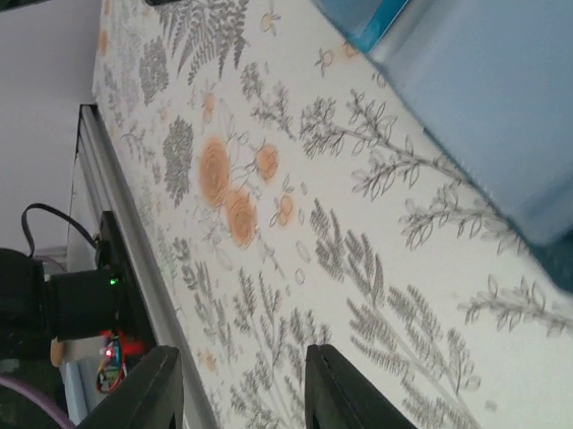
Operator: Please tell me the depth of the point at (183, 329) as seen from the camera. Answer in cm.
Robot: I'd estimate 30.6 cm.
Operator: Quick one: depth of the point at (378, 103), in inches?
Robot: It's about 6.0 in away.
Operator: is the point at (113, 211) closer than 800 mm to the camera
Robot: yes
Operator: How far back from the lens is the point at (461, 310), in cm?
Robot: 13.0 cm from the camera.
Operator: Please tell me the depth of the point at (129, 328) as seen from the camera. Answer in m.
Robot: Around 0.373 m.
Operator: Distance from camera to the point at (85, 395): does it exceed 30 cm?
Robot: yes
